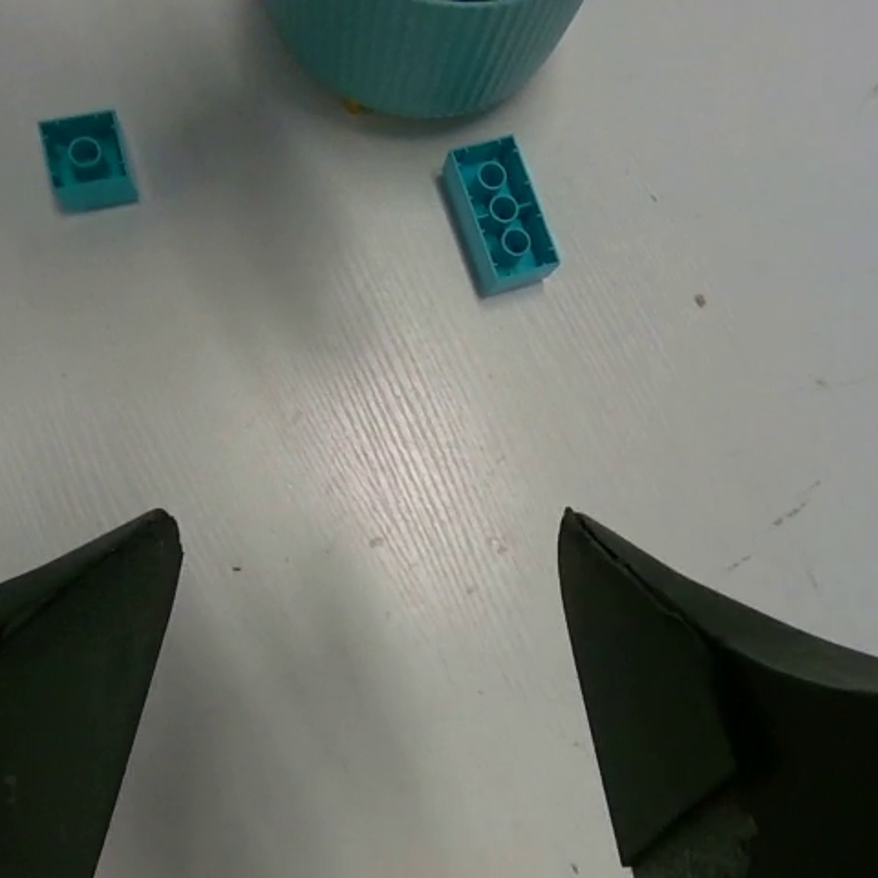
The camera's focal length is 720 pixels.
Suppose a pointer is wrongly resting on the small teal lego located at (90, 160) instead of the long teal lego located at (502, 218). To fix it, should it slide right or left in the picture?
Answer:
right
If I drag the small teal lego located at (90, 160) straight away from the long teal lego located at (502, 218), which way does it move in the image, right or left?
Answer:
left
